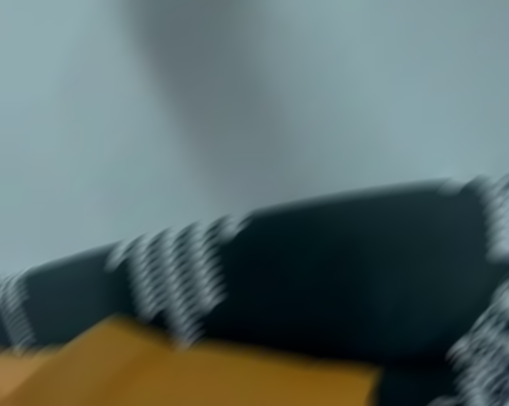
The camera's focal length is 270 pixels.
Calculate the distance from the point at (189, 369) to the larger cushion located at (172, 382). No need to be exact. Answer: 3 centimeters
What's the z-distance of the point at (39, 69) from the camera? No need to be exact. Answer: 50 centimeters
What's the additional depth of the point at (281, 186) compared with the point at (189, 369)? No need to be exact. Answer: 18 centimeters
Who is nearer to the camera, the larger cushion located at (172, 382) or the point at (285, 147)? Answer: the larger cushion located at (172, 382)
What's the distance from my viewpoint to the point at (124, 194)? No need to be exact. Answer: 55 centimeters
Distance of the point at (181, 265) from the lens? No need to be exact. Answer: 49 centimeters
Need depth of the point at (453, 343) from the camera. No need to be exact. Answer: 39 centimeters
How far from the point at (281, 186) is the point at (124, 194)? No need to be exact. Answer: 33 centimeters
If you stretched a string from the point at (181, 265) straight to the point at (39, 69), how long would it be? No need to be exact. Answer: 55 centimeters
